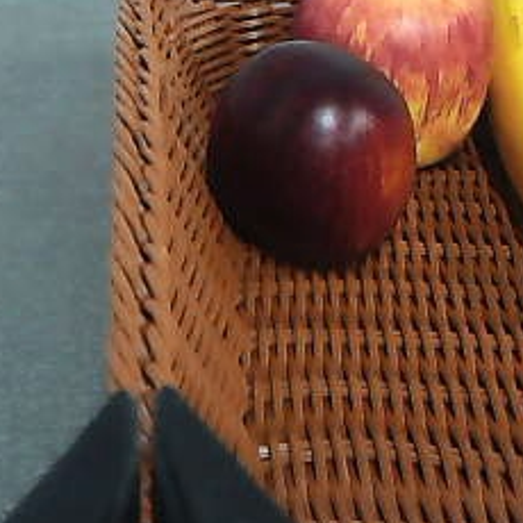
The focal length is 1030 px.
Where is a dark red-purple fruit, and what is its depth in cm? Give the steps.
Location: (314, 148)
Edges: (217, 107), (406, 202)
Size in pixels = √((406 - 217)² + (202 - 107)²) = 212 px
Real size ≈ 6.4 cm
Distance = focal length × real size / size in pixels = 1030 × 6.4 / 212 = 31.1 cm
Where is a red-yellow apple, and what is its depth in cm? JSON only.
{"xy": [405, 10], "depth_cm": 34.0}
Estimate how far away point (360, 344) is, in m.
0.30
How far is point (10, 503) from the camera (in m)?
0.26
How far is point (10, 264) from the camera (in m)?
0.34
